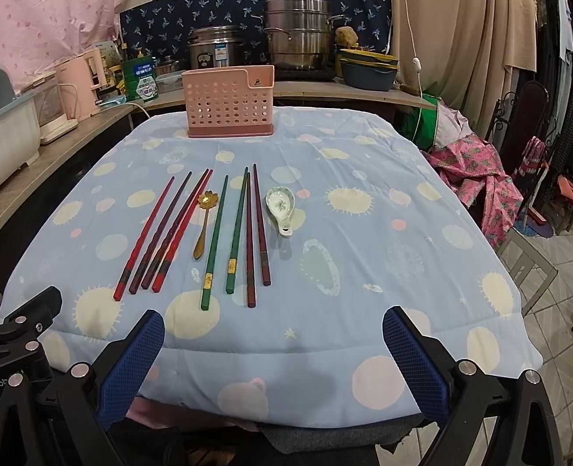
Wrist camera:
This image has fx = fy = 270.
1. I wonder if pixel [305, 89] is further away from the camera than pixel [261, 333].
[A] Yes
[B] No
A
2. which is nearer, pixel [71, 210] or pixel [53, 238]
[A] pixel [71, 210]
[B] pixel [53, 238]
B
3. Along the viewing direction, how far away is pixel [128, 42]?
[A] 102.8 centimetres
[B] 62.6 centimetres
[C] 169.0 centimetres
A
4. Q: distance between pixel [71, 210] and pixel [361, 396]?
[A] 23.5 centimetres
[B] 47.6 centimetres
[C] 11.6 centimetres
B
